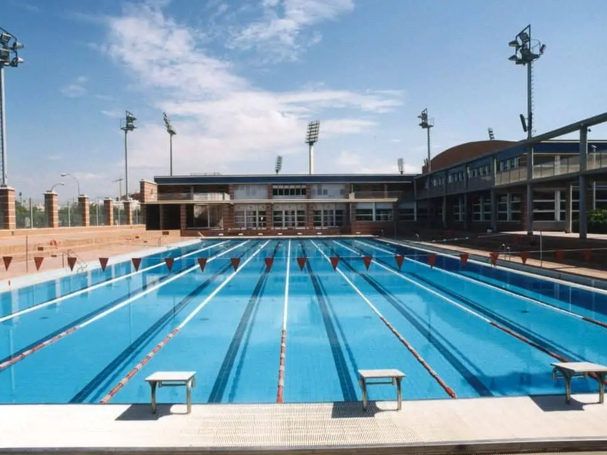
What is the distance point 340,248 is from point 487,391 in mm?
22149

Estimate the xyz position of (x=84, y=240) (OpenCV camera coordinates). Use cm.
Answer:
(-1309, 81, 2490)

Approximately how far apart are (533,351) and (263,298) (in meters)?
7.41

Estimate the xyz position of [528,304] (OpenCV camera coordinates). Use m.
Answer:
(6.15, 2.10, 11.63)

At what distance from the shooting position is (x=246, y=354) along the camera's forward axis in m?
7.94

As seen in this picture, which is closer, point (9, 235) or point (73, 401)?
point (73, 401)

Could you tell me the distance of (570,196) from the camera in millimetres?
26177

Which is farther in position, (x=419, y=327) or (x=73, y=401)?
(x=419, y=327)

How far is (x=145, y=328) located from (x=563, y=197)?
96.3 ft

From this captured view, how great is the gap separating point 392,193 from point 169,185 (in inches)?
916

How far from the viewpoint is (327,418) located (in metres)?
4.46

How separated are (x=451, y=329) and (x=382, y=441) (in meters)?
6.18

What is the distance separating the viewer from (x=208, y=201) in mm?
41269

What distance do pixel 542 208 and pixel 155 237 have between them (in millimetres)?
29861

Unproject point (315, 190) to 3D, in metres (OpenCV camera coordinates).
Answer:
(1.20, -3.91, 44.18)

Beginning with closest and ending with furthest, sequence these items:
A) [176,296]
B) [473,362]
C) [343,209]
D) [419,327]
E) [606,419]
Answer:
1. [606,419]
2. [473,362]
3. [419,327]
4. [176,296]
5. [343,209]

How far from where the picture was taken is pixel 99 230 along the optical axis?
111ft

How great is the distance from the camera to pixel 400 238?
3511 centimetres

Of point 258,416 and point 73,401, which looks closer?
point 258,416

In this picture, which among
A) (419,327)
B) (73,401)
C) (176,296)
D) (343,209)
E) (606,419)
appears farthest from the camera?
(343,209)

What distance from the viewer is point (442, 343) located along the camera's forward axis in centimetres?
857

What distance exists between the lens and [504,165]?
30.9 meters

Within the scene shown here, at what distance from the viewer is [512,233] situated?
2626cm
